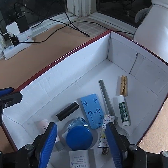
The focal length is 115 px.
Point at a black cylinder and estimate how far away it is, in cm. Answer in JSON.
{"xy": [67, 110], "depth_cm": 24.4}
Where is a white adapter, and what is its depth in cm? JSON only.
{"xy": [79, 161], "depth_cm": 17.9}
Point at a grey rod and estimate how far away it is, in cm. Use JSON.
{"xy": [106, 96], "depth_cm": 26.3}
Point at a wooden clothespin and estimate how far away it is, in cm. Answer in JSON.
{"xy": [123, 85], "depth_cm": 26.7}
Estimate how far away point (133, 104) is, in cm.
25.5
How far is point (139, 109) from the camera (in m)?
0.25
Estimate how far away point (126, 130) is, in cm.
22.6
